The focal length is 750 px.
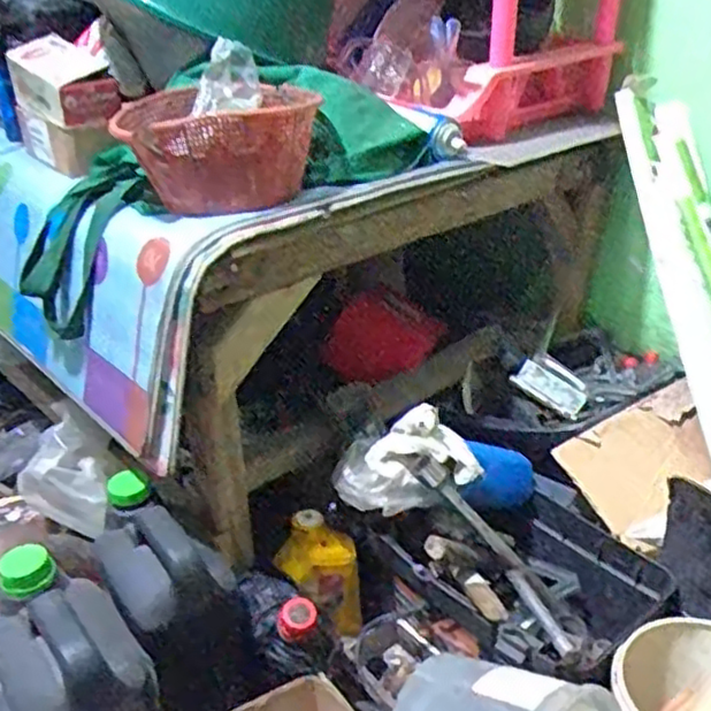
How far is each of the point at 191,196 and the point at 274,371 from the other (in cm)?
21.7

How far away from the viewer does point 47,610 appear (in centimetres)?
69.8

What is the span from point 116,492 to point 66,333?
7.53 inches

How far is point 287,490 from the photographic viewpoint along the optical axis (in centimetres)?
97.6

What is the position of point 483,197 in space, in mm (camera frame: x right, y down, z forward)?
(162, -200, 943)

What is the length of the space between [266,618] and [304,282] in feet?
1.233

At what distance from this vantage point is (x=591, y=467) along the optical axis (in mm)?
957

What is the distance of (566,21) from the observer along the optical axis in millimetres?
1126

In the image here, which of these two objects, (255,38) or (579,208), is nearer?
(579,208)

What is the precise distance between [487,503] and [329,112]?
0.542 metres

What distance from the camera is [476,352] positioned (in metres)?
1.129

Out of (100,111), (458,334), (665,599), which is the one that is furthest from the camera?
(458,334)

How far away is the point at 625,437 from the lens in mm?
982

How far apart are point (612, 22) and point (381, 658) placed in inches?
35.57

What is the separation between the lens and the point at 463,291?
1036mm

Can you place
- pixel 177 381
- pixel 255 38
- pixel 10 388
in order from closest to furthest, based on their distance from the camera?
pixel 177 381
pixel 255 38
pixel 10 388

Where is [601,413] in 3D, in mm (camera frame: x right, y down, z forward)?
(339, 80, 1030)

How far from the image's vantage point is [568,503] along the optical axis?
0.994 m

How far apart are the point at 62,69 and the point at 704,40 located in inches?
33.72

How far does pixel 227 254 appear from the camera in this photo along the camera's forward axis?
69.7 centimetres

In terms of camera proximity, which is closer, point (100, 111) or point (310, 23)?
point (100, 111)

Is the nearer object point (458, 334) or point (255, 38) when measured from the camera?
point (458, 334)

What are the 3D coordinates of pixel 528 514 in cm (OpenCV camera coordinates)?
(23.4, 21.5, 100.7)
